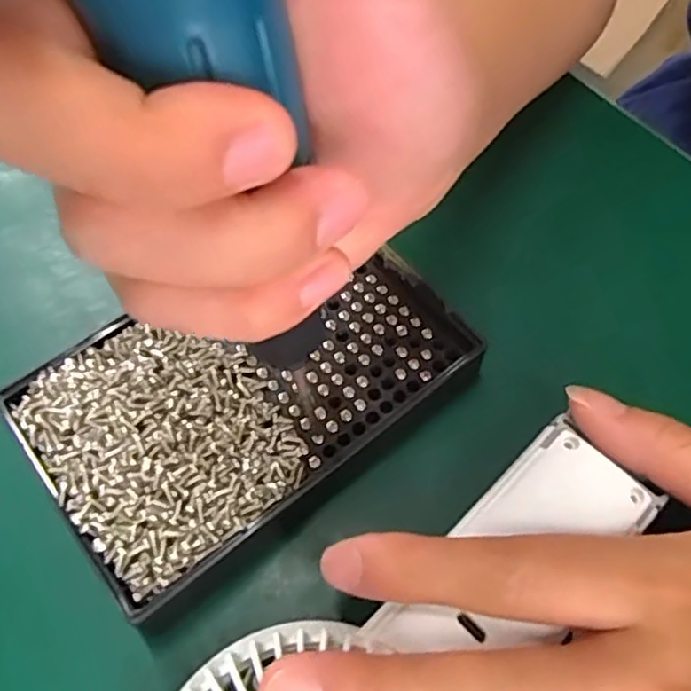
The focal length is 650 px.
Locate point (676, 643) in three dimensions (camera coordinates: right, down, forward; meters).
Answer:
(0.078, 0.070, 0.151)

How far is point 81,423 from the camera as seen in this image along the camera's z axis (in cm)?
20.0

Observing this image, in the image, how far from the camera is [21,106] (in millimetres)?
93

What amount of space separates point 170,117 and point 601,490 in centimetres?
15.3

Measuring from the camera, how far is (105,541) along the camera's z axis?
18.5cm

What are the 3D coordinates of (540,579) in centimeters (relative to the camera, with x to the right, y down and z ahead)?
(4.6, 5.6, 15.3)

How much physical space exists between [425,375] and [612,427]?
6.1 centimetres

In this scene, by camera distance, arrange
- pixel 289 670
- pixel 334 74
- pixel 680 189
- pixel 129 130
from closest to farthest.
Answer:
pixel 129 130
pixel 334 74
pixel 289 670
pixel 680 189

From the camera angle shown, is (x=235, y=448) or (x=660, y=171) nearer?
(x=235, y=448)

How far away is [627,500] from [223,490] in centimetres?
11.7

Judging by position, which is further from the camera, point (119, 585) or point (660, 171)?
point (660, 171)

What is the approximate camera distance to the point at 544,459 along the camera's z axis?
0.631 feet

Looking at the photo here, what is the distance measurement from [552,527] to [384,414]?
0.206ft

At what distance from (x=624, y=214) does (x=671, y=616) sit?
0.174 metres

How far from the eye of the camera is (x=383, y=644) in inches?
6.40

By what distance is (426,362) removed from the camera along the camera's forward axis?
0.734 ft

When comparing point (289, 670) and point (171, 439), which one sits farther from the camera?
point (171, 439)

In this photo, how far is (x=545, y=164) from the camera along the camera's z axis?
0.273 metres

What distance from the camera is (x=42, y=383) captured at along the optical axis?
20.8 centimetres

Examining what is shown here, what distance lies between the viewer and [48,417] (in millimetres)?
202

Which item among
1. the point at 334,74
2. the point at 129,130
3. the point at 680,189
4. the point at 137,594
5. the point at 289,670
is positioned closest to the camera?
the point at 129,130

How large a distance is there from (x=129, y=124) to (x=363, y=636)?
0.443 ft

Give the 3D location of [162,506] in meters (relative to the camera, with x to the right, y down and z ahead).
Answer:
(-0.053, 0.047, 0.188)
